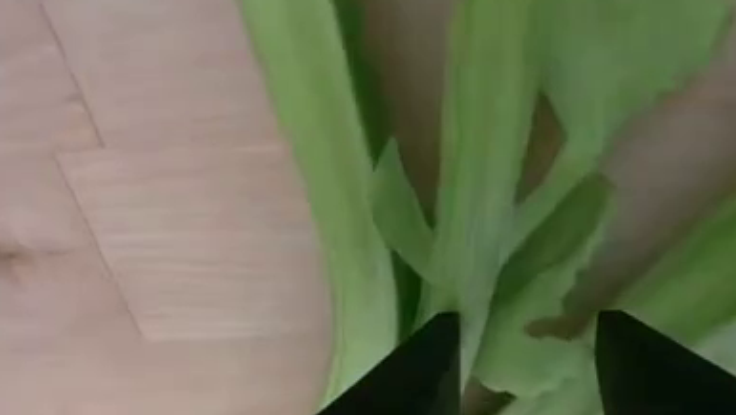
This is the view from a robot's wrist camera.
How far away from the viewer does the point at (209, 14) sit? 0.11 metres
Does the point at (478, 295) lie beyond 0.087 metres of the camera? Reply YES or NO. YES
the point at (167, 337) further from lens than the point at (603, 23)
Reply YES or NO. YES
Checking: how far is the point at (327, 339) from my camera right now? 0.14 metres
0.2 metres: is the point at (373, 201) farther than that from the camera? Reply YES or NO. NO
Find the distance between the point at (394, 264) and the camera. 0.11 metres
